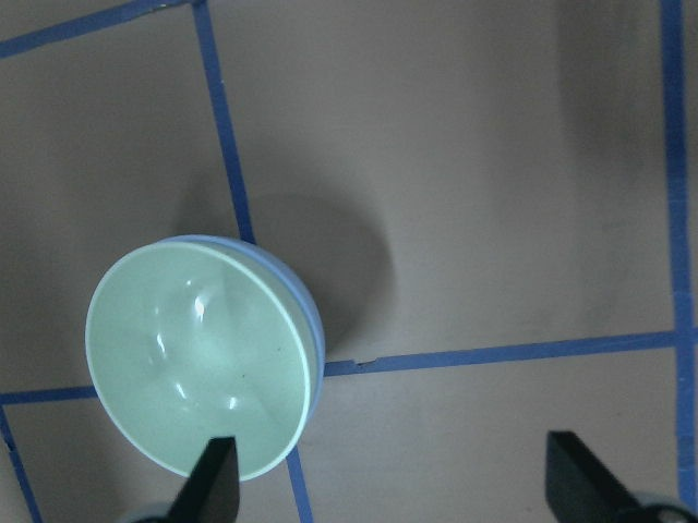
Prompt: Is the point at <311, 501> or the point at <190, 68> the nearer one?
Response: point at <190, 68>

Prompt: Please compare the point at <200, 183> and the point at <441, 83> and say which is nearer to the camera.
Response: point at <441, 83>

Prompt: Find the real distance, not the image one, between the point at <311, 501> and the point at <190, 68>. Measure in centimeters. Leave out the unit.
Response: 29.7

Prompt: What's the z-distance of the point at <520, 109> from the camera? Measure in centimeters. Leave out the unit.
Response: 26.9

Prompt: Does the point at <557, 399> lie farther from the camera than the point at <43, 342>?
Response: nope

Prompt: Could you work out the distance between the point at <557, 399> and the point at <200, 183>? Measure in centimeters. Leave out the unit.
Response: 25.4

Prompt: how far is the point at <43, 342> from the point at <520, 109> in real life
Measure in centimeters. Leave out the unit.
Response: 36.0

